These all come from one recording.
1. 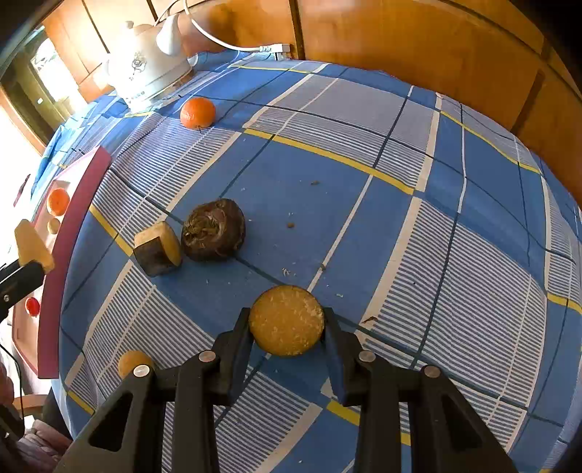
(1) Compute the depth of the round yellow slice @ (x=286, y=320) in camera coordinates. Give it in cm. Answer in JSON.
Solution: {"answer_cm": 10.0}
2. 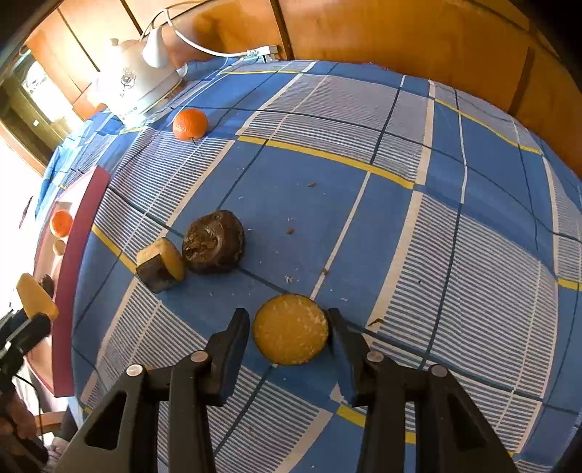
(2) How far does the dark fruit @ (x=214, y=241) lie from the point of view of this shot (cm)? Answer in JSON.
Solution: {"answer_cm": 12.9}
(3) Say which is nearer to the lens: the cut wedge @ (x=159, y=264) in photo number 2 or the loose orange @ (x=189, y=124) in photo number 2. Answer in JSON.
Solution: {"answer": "cut wedge"}
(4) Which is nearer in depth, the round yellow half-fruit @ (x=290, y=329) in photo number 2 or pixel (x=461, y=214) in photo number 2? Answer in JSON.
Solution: {"answer": "round yellow half-fruit @ (x=290, y=329) in photo number 2"}
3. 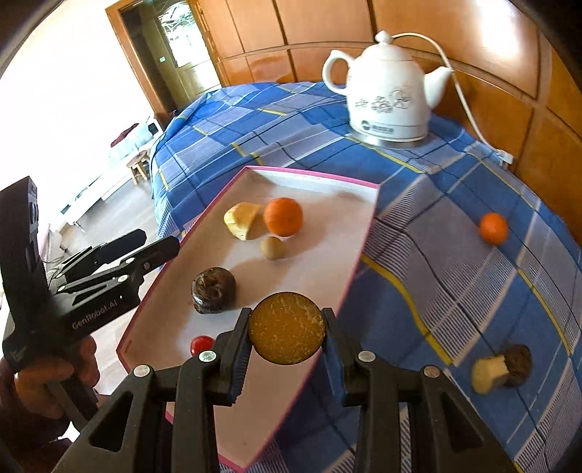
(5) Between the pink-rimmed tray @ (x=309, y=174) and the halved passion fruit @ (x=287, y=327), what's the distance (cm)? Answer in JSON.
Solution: {"answer_cm": 20.8}
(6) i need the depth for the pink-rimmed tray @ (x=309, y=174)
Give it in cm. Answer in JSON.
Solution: {"answer_cm": 25.8}
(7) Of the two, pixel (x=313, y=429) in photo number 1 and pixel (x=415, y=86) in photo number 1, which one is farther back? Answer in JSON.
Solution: {"answer": "pixel (x=415, y=86) in photo number 1"}
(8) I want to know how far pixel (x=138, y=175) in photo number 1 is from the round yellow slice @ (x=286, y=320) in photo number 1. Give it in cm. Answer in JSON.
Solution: {"answer_cm": 21.6}
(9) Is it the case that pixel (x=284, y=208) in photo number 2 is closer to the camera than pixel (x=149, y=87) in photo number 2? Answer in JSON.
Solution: {"answer": true}
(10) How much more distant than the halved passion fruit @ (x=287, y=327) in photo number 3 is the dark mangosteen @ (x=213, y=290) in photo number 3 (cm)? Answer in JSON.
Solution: {"answer_cm": 9.9}
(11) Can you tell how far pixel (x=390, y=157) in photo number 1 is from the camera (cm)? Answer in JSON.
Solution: {"answer_cm": 16.0}
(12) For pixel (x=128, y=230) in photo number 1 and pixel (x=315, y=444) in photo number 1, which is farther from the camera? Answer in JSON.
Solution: {"answer": "pixel (x=128, y=230) in photo number 1"}
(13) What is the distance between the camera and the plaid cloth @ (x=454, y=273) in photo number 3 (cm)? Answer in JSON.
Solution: {"answer_cm": 17.9}
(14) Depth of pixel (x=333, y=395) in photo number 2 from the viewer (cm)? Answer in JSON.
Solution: {"answer_cm": 10.4}
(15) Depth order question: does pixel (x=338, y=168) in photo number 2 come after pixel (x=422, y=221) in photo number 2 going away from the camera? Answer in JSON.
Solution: {"answer": true}
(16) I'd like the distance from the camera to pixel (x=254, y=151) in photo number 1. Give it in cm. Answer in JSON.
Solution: {"answer_cm": 18.1}
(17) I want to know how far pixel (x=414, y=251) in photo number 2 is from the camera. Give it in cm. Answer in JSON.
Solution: {"answer_cm": 12.5}
